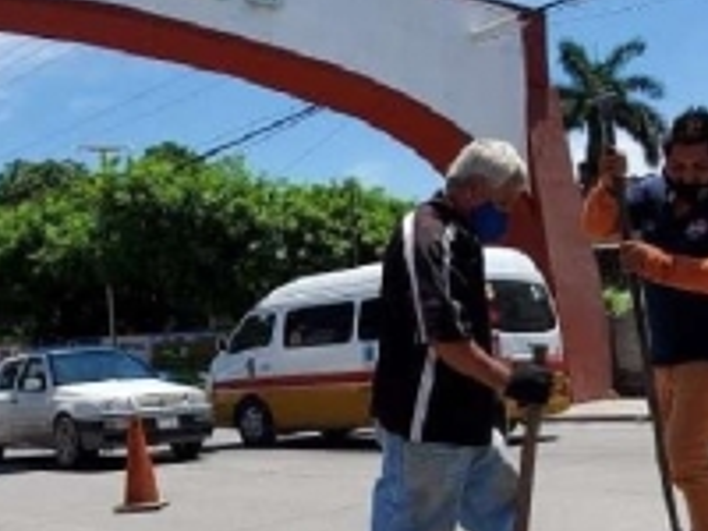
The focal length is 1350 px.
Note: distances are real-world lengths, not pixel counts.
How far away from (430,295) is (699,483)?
153 cm

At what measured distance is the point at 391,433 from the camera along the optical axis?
4422 mm

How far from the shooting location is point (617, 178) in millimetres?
4930

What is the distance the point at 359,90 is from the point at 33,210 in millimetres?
20902

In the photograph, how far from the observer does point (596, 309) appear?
74.2 ft

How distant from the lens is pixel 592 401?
2265 cm

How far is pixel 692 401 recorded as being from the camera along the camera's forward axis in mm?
5124

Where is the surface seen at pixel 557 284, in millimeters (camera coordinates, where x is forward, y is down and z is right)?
(21576, 323, 3182)

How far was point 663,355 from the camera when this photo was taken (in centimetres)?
528

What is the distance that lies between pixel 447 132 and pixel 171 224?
13990 millimetres

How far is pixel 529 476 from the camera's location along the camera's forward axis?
4175mm

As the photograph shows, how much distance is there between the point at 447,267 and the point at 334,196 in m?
30.9

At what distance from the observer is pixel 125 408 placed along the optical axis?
1545 centimetres

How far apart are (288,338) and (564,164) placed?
23.4ft

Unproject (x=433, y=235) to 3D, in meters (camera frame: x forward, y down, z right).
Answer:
(4.34, -0.09, 0.25)

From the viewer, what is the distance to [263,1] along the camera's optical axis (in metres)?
18.6

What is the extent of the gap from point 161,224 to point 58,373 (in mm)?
17573

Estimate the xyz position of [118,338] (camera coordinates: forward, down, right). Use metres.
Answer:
(37.09, 2.02, -6.53)
